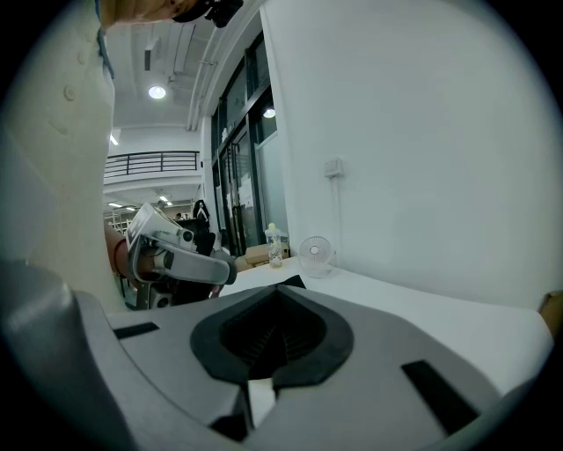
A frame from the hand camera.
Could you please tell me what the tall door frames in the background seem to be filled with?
The dark frames seem to be filled with glass.
which is deeper pixel 292,267 or pixel 323,253
pixel 292,267
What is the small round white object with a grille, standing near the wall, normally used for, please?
Blowing air to cool people
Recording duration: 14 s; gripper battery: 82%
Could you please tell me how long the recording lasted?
14 s
The spot at pixel 292,282 is how far from the camera, in millimeters? Digits only.
522
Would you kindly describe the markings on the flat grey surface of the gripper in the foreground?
Black rectangular strips
